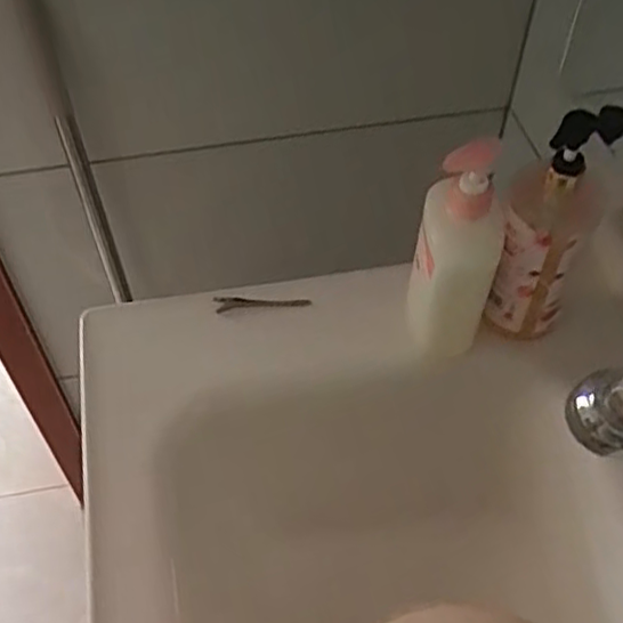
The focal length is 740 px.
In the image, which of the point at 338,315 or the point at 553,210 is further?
the point at 338,315

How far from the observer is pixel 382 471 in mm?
653

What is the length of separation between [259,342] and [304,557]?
0.194 metres

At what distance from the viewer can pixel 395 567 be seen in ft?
2.131

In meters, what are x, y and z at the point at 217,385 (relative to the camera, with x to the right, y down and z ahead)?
(-0.084, 0.066, 0.658)

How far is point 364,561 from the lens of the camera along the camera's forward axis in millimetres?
651

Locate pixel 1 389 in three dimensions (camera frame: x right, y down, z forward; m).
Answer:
(-0.715, 0.181, 1.683)

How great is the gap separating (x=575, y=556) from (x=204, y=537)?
311 millimetres

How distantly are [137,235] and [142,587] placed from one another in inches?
24.86

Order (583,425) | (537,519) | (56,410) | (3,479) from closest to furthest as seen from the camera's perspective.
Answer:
(583,425) → (537,519) → (56,410) → (3,479)

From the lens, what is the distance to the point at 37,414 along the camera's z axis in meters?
1.131

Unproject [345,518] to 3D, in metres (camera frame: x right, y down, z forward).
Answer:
(0.029, 0.183, 0.656)

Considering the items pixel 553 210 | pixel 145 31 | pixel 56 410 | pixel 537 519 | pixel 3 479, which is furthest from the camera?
pixel 3 479

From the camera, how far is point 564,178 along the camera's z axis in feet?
1.788

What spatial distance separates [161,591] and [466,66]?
27.08 inches

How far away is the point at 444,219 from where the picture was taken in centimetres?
57.3

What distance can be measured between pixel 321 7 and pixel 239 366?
335 millimetres

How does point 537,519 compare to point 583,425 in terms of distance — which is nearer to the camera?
point 583,425

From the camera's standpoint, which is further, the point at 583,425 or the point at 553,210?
the point at 553,210

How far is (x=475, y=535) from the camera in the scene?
25.27 inches

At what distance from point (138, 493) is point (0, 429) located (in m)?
1.079

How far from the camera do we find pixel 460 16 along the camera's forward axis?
0.805m

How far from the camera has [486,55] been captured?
891mm
